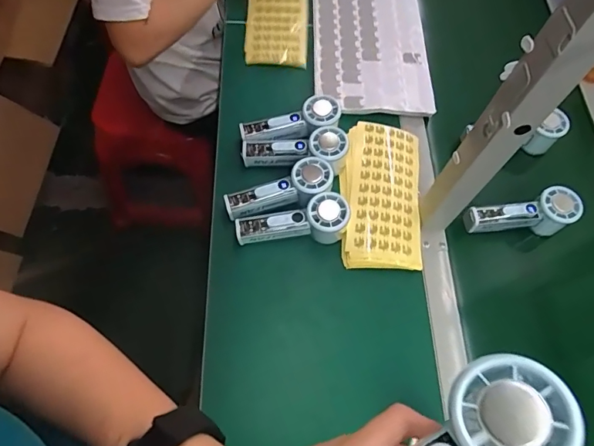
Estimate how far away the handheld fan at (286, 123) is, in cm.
66.9
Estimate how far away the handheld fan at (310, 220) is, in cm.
60.2
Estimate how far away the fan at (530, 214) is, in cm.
64.2
